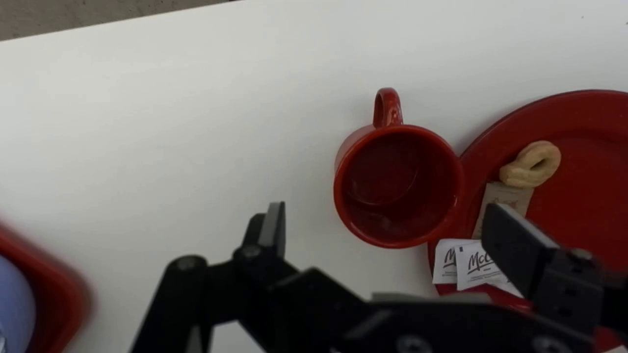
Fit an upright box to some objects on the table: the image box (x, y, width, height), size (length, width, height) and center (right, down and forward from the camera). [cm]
- red mug: [333, 88, 130, 160]; [9.4, 8.7, 9.1]; [5.7, -0.4, 28.6] cm

